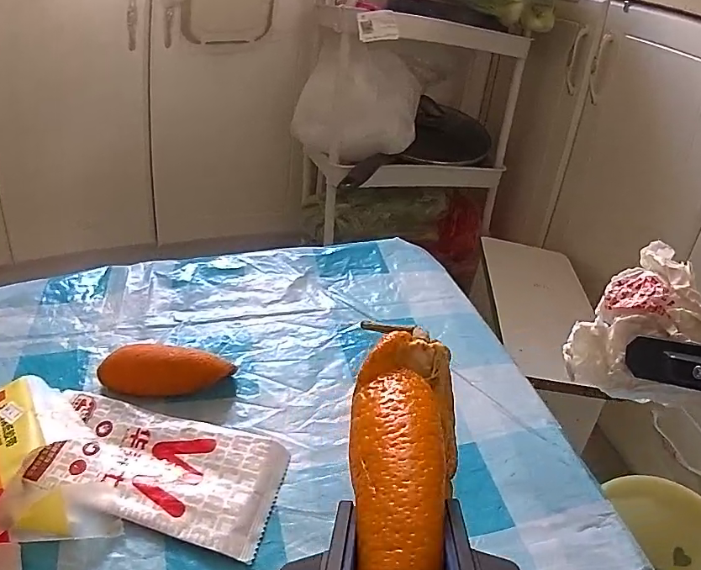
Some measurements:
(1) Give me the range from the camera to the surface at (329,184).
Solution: Approx. 92.0 centimeters.
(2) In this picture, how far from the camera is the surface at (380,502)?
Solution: Approx. 10.1 centimeters.
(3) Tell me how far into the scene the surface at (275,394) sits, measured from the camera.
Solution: Approx. 29.2 centimeters.
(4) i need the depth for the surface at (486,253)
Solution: Approx. 85.0 centimeters.
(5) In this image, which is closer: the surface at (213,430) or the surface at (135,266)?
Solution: The surface at (213,430).
